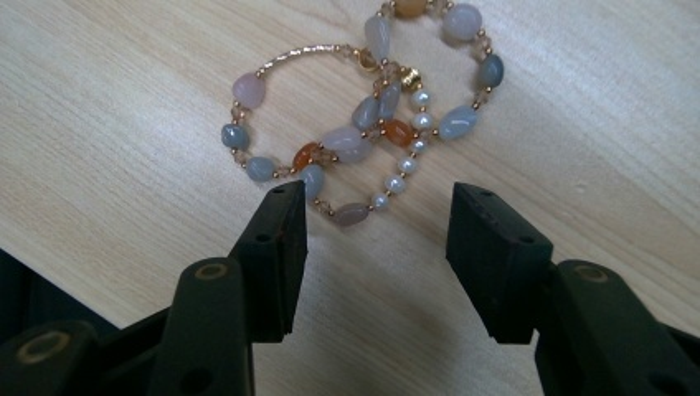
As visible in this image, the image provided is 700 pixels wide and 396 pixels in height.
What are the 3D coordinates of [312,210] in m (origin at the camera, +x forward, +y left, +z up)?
(0.118, 0.012, -0.004)

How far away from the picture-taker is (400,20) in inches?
4.24

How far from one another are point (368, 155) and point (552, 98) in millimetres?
57

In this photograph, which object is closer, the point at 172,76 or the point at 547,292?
the point at 547,292

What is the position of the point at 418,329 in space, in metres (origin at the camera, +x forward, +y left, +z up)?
(0.119, -0.023, -0.044)

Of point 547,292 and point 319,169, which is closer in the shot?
point 547,292

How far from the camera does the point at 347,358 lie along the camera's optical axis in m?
0.123

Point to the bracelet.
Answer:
[364,124]

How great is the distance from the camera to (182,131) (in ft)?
0.391

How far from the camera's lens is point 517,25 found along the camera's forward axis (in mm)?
104

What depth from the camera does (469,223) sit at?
84 mm

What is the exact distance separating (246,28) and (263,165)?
0.143ft

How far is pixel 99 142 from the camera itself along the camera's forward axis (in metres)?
0.123

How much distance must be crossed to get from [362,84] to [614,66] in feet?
0.240

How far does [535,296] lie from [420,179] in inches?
2.02

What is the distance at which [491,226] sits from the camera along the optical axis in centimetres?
7.4

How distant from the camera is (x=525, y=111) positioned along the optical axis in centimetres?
10.7
